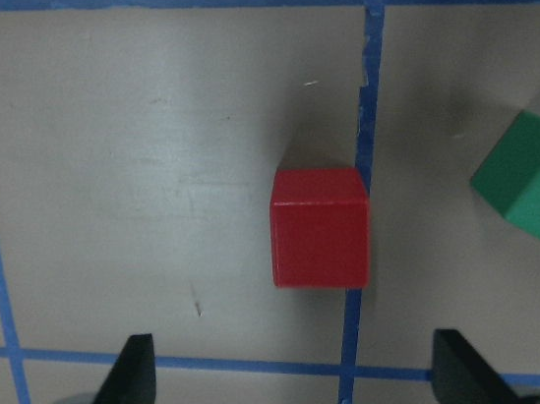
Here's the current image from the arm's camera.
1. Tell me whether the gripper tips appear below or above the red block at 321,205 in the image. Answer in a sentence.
The gripper tips appear below the red block at 321,205 in the image.
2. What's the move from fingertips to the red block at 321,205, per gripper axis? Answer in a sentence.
To land the fingertips on the red block at 321,205, translate the gripper 0.019 m right, 0.037 m up and 0.064 m forward.
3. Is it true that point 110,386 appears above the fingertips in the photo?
No.
